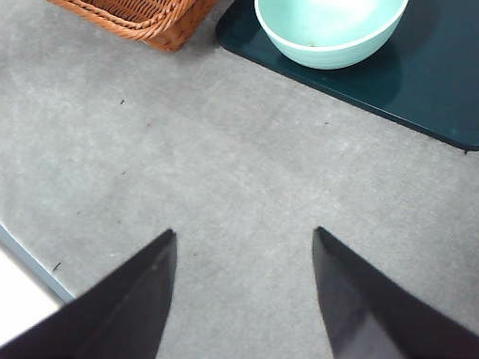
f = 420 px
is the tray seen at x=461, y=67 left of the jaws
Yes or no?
No
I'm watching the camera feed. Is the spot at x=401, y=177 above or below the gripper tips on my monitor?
Above
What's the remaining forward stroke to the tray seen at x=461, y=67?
About 23 centimetres
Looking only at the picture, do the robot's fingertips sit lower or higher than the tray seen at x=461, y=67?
Lower
